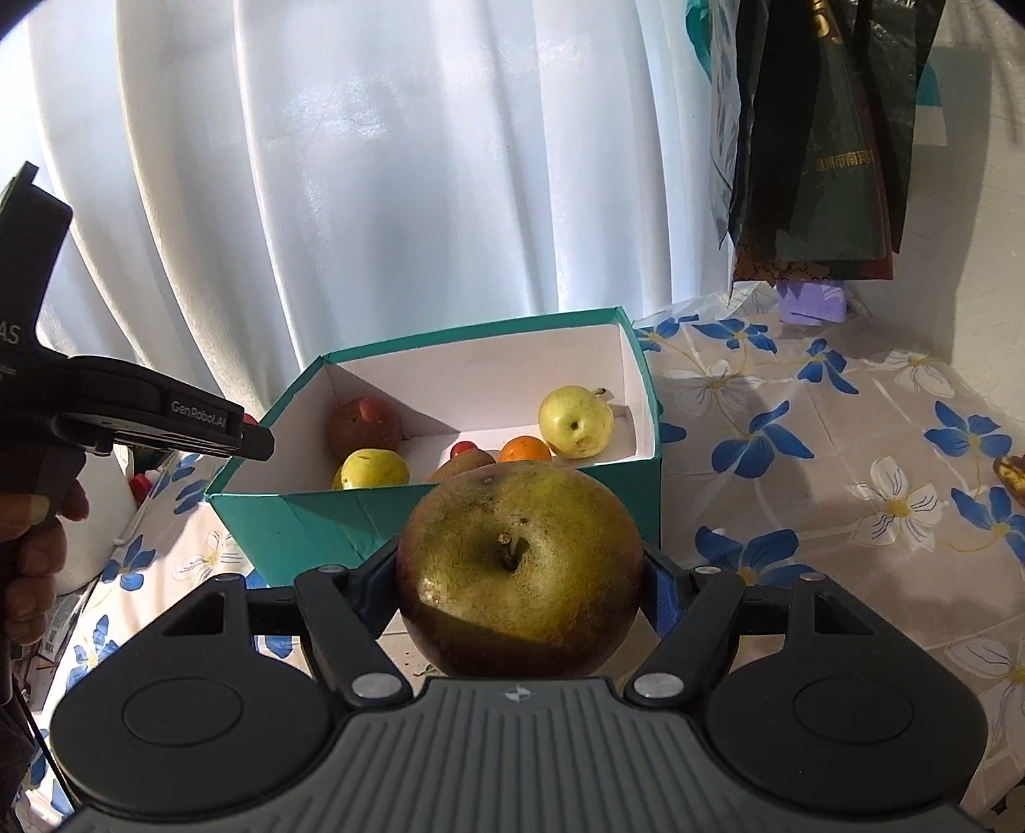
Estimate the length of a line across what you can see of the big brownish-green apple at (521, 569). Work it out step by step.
Actual size ≈ 5.8 cm
Endpoints: (396, 569), (642, 569)
Size in the image = 642 − 396 = 246 px
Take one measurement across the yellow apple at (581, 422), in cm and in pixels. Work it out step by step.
Actual size ≈ 5.9 cm
Endpoints: (538, 422), (613, 422)
Size in the image = 613 − 538 = 75 px
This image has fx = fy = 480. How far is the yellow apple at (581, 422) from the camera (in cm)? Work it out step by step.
Depth = focal length × actual size ÷ size in the image = 480 × 5.9 ÷ 75 = 37.8 cm
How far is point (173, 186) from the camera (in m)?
0.397
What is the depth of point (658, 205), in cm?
51.8
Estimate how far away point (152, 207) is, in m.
0.390
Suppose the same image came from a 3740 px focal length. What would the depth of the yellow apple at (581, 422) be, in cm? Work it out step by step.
Depth = focal length × actual size ÷ size in the image = 3740 × 5.9 ÷ 75 = 294.2 cm
